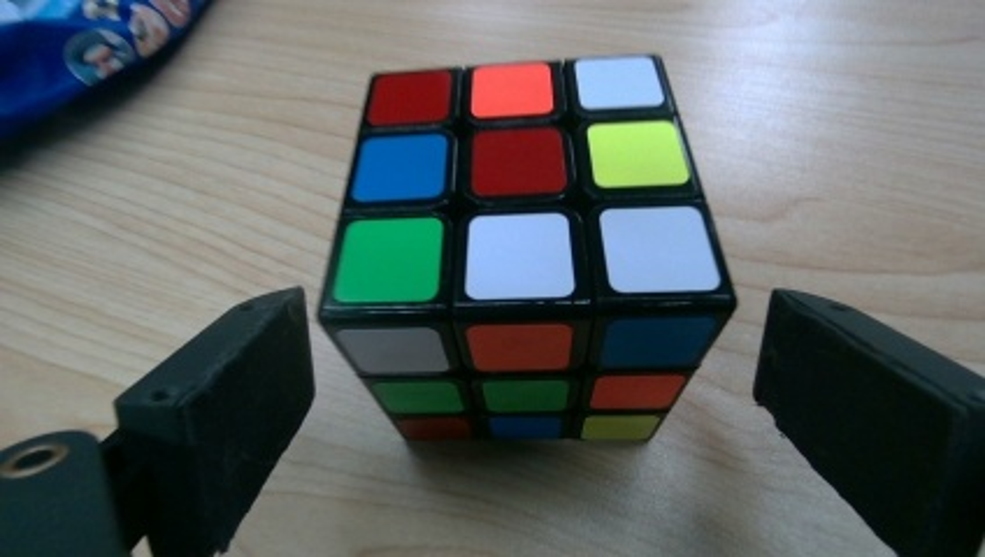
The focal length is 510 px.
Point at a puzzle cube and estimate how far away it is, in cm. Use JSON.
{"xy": [526, 237], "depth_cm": 7.1}
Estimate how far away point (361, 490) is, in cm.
10.9
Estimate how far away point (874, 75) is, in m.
0.171
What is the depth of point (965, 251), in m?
0.130
